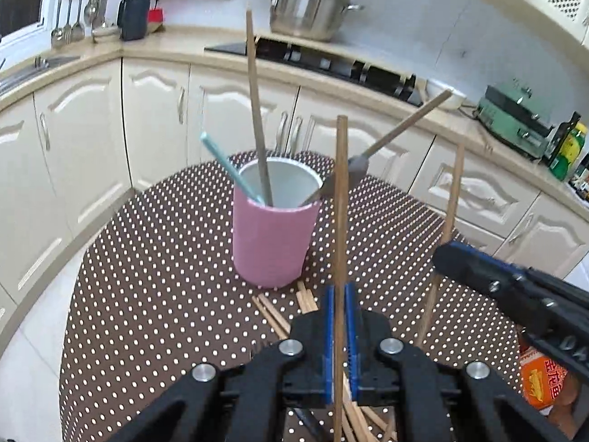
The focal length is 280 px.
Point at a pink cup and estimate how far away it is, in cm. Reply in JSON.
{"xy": [271, 238], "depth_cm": 23.7}
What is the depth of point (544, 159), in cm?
89.3
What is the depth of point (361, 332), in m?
0.087
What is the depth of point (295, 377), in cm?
7.0
